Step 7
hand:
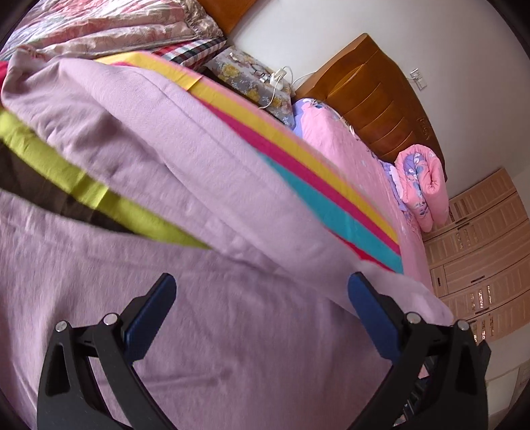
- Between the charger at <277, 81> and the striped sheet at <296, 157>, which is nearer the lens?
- When the striped sheet at <296, 157> and the charger at <277, 81> are compared by distance to the camera, the closer is the striped sheet.
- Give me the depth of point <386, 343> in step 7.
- Point <386, 343> in step 7 lies at roughly 6 cm from the camera.
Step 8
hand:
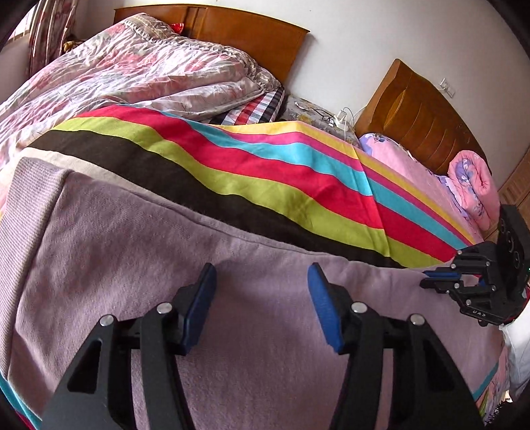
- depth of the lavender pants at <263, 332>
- Relative to the camera, the lavender pants at <263, 332> sit at a depth of 11 cm.
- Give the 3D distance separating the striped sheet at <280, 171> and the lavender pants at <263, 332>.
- The striped sheet at <280, 171> and the lavender pants at <263, 332> are 19 cm apart.
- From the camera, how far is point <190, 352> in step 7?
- In camera coordinates, point <190, 352> in step 7 has a depth of 13 cm.
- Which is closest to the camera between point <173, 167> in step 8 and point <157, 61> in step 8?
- Out of point <173, 167> in step 8 and point <157, 61> in step 8, closest to the camera is point <173, 167> in step 8.
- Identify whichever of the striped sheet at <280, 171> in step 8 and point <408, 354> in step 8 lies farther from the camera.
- Comparing how far the striped sheet at <280, 171> in step 8 and point <408, 354> in step 8 are from the camera, the farther is the striped sheet at <280, 171> in step 8.
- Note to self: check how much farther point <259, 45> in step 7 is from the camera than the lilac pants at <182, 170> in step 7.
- Point <259, 45> in step 7 is farther from the camera than the lilac pants at <182, 170> in step 7 by 83 cm.
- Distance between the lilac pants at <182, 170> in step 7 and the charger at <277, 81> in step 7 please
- The vector from the lilac pants at <182, 170> in step 7 to the charger at <277, 81> in step 7 has a length of 111 cm.
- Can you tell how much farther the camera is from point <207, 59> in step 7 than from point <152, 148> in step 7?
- The depth gap between point <152, 148> in step 7 and the farther point <207, 59> in step 7 is 64 cm.
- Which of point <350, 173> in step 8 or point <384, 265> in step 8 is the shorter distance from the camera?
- Of point <384, 265> in step 8 and point <350, 173> in step 8, the one nearer the lens is point <384, 265> in step 8.
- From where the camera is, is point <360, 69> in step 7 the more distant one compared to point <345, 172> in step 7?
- yes
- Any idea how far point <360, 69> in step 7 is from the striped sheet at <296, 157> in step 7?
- The distance separating point <360, 69> in step 7 and the striped sheet at <296, 157> in step 7 is roughly 114 cm.
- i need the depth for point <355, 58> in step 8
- The distance from the camera to point <355, 58> in step 8 is 101 cm.
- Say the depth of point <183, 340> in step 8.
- The distance between the camera and point <183, 340> in step 8 comes out to 6 cm.
